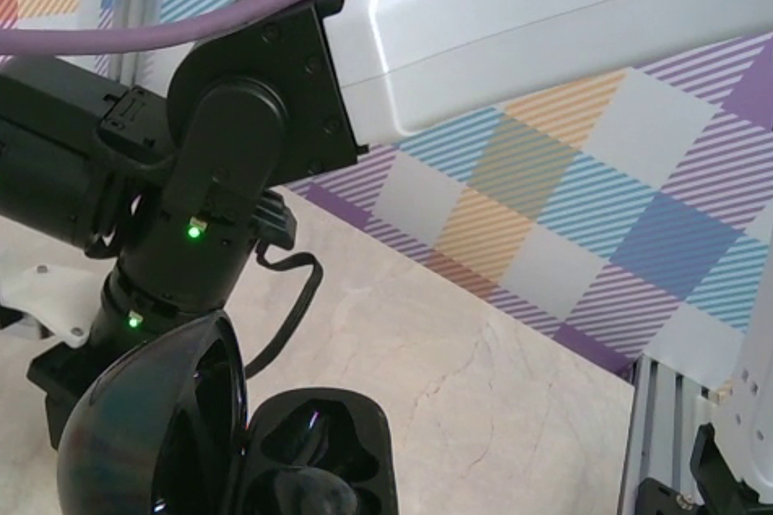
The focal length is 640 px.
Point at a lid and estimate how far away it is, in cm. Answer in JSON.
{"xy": [151, 442], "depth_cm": 6.3}
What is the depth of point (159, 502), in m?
0.06
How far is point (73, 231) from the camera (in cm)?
27.3
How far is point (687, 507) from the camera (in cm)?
52.5
